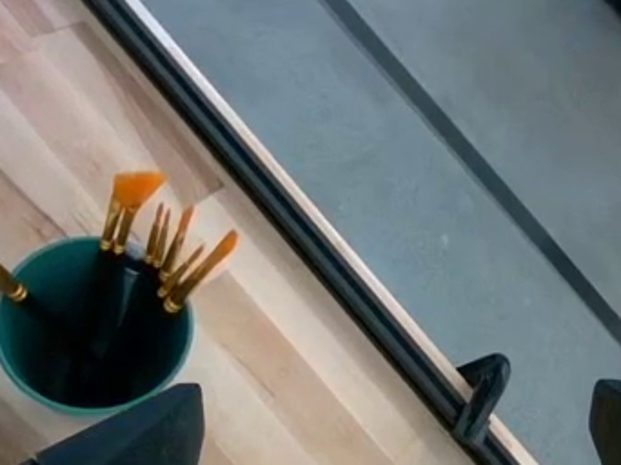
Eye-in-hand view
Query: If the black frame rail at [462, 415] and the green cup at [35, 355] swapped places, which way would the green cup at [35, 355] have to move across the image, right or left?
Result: right
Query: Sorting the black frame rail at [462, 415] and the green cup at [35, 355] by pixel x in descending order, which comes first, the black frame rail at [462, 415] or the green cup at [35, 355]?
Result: the black frame rail
